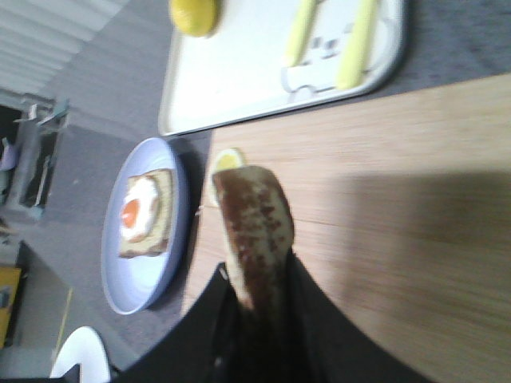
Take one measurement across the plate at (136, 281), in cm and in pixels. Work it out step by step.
True span ≈ 21.2 cm
Opposite edges: (135, 311), (155, 138)
Span in the image = √((155 - 135)² + (311 - 138)²) = 174 px
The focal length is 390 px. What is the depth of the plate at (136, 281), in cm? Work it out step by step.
Depth = focal length × true span / span in the image = 390 × 21.2 / 174 = 47.5 cm
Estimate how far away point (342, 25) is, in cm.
31.7
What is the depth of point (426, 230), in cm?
21.0
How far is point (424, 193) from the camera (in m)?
0.22
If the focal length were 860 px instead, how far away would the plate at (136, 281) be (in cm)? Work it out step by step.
Depth = focal length × true span / span in the image = 860 × 21.2 / 174 = 104.8 cm
